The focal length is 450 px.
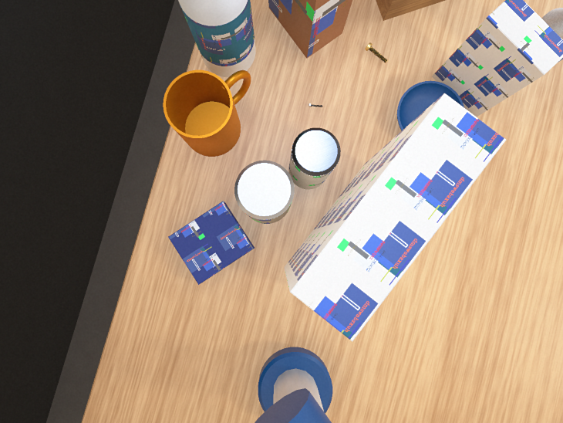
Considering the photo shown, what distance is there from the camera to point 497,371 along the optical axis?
60.1 centimetres

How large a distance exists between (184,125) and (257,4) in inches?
7.91

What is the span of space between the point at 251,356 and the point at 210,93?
13.76 inches

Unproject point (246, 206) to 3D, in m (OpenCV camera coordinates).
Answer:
(-0.038, -0.006, 0.490)

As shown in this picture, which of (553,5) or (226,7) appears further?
(553,5)

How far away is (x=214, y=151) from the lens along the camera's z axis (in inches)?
23.04

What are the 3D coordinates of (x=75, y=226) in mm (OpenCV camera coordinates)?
(-551, 40, 1200)

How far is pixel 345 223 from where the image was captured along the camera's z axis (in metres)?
0.316

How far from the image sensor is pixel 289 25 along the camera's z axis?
23.58 inches

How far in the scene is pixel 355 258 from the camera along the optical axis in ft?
1.030

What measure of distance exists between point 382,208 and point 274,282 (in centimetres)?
31.6

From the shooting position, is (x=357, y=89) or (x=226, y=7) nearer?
(x=226, y=7)

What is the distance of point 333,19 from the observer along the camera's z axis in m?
0.558

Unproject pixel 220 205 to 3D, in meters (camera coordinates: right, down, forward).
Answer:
(-0.079, -0.008, 0.584)

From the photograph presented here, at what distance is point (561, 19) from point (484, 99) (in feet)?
0.370

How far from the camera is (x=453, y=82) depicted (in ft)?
1.956

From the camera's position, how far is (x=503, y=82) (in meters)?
0.515

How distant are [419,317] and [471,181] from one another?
33.3 centimetres

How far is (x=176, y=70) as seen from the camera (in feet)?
4.727

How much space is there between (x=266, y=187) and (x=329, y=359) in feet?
0.854
